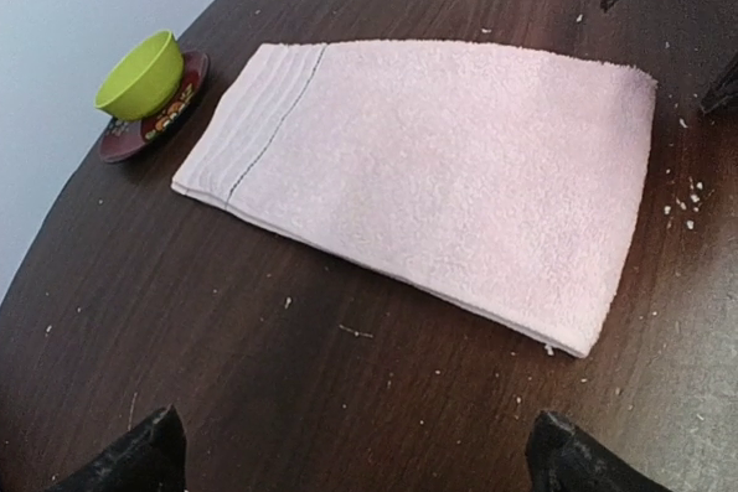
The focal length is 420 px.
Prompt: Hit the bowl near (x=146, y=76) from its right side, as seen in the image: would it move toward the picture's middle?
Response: No.

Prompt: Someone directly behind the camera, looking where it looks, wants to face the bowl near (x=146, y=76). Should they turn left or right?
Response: Left.

